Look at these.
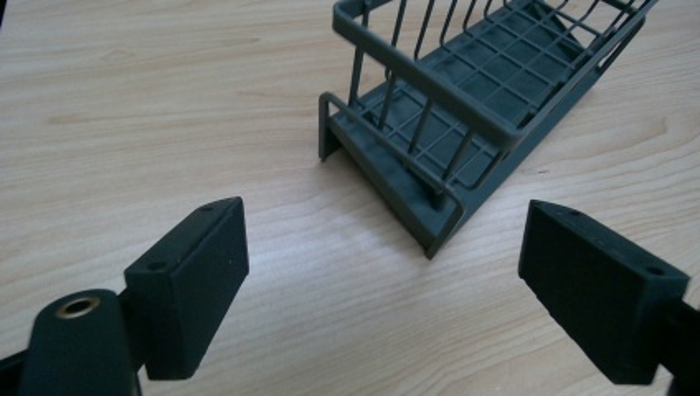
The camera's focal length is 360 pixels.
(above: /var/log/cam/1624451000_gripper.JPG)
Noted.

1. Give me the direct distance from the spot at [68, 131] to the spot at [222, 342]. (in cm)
Approximately 17.0 centimetres.
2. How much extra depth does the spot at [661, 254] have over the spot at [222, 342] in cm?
Something like 5.2 centimetres.
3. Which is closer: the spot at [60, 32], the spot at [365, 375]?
The spot at [365, 375], it seems.
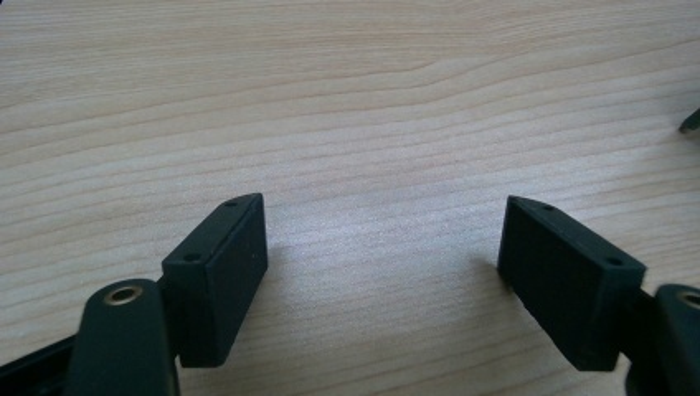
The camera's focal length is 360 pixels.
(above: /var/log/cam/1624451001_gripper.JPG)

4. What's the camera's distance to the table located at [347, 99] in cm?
It's 14.1 centimetres away.
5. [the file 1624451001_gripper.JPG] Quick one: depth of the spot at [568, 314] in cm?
Depth: 6.9 centimetres.
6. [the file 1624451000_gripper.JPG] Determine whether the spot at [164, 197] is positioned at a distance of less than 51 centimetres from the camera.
Yes.
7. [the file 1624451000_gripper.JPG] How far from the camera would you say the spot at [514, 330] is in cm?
Approximately 19.2 centimetres.
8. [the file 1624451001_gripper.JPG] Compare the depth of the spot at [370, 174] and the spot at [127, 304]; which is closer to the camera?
Pretty sure it's the spot at [127, 304].
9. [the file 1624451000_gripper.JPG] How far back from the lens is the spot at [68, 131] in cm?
Looks like 22.5 centimetres.
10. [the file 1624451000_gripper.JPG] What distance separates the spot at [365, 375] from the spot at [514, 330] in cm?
Just about 8.4 centimetres.
